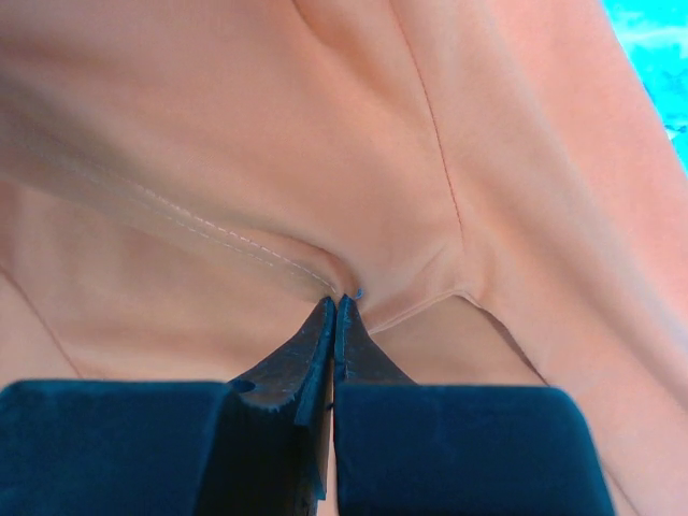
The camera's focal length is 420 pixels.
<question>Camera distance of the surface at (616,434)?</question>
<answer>Roughly 21.9 centimeters from the viewpoint.</answer>
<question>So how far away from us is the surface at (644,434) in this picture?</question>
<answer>22.0 centimeters from the camera.</answer>
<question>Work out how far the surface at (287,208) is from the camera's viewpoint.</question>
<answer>15.6 centimeters.</answer>
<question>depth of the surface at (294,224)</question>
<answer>Its depth is about 15.6 centimeters.</answer>
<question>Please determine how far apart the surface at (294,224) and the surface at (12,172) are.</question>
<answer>Straight line: 11.5 centimeters.</answer>
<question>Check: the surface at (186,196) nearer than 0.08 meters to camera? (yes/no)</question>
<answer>no</answer>
